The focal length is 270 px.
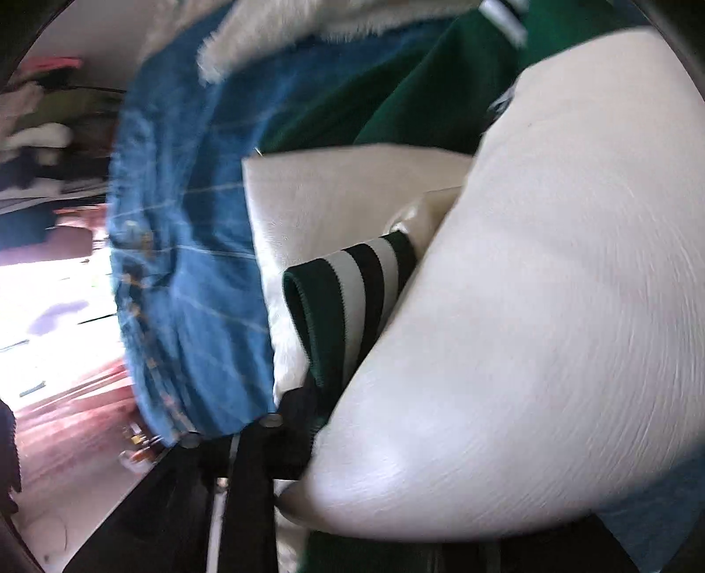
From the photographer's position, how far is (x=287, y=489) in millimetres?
68

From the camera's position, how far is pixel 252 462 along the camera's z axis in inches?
2.40

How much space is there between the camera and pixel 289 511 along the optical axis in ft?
0.216
